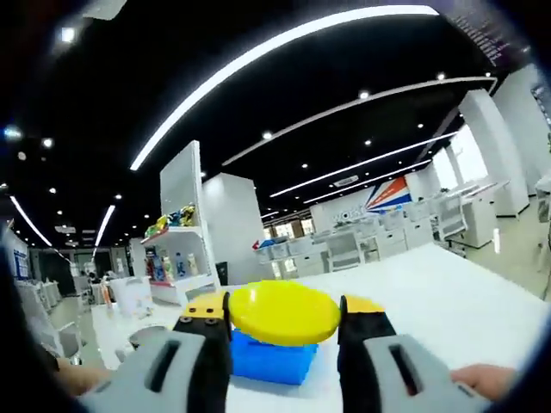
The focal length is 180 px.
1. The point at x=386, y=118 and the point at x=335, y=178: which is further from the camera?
The point at x=335, y=178.
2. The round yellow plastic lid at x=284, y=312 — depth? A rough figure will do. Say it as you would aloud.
Eight centimetres.
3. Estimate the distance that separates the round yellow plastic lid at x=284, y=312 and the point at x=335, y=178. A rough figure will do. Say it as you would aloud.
Five hundred fifty-nine centimetres.
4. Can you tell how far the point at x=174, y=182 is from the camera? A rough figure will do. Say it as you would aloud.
One hundred fifty-five centimetres.
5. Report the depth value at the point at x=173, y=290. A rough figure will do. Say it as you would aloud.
Ninety-four centimetres.
